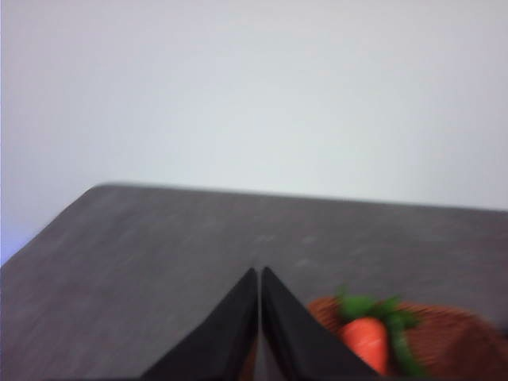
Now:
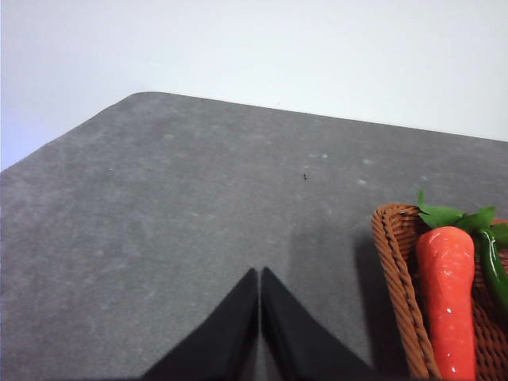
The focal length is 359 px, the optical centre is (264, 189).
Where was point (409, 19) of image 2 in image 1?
[330, 114]
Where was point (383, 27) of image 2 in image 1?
[310, 121]
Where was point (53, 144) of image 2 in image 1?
[18, 258]
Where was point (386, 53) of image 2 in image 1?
[315, 141]
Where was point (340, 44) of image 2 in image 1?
[276, 135]
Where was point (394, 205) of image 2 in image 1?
[320, 300]
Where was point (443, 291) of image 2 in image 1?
hidden
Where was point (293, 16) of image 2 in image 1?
[234, 116]
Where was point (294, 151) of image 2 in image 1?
[244, 236]
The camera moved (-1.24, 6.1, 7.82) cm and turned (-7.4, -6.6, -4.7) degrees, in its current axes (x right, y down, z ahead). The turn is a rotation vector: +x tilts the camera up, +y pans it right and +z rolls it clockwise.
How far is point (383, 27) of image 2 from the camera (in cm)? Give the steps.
In image 1: (310, 121)
Lens distortion: small
Corrected for the turn = (310, 121) rotated by (7.4, 6.6, 4.7) degrees = (363, 75)
Shift in y = 75 - 27 = 48 px
Pixels from centre = 75 - 189 = -114 px
Depth = (focal length * move down - pixels from centre * move ahead) / shift = (359 * 6.1 - (-114) * 7.82) / 48 = (2189.9 - (-891.48)) / 48 = 3081.38 / 48 = 64.2 cm
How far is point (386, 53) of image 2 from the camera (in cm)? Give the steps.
In image 1: (315, 141)
Lens distortion: small
Corrected for the turn = (315, 141) rotated by (7.4, 6.6, 4.7) degrees = (366, 97)
Shift in y = 97 - 53 = 44 px
Pixels from centre = 97 - 189 = -92 px
Depth = (focal length * move down - pixels from centre * move ahead) / shift = (359 * 6.1 - (-92) * 7.82) / 44 = (2189.9 - (-719.44)) / 44 = 2909.34 / 44 = 66.1 cm
